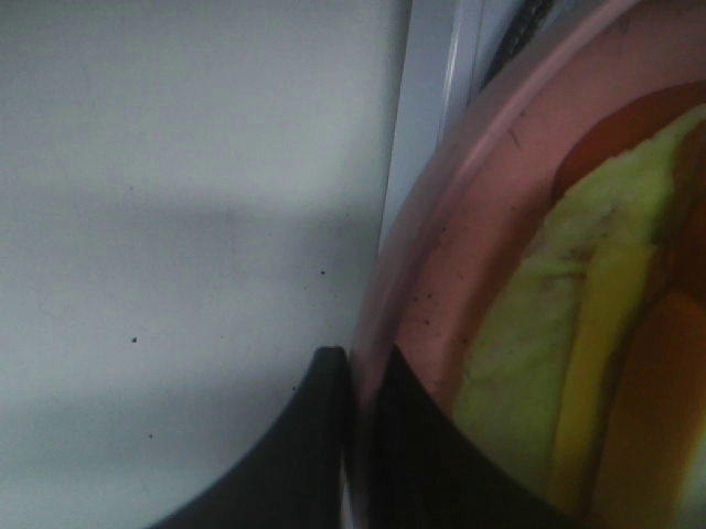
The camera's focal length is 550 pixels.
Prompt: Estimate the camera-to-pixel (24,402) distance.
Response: 176 mm.

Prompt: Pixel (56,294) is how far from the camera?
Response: 172 mm.

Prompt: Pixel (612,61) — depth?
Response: 115 mm.

